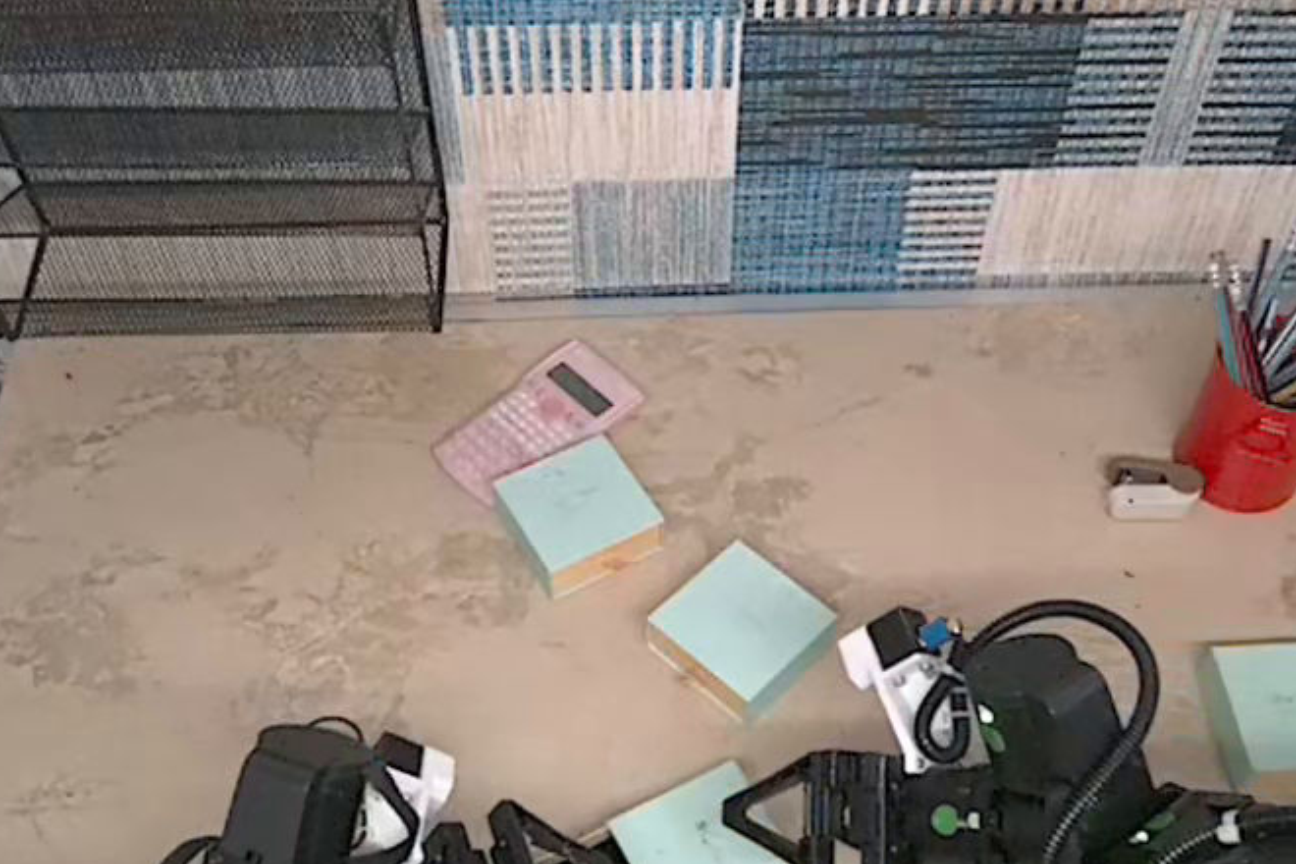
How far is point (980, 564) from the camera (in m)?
1.075
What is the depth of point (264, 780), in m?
0.696
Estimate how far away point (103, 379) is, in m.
1.189
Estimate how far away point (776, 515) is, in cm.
109.8
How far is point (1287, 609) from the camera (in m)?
1.043
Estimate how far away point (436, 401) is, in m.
1.169
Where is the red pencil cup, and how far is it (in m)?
(1243, 450), 1.041 m
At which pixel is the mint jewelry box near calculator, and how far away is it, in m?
(578, 517), 1.054 m
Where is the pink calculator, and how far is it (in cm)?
(572, 397), 114.7 cm
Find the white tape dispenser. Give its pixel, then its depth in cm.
(1151, 487), 108.6 cm
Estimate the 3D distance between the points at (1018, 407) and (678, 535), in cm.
30.2
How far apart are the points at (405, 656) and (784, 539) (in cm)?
28.3
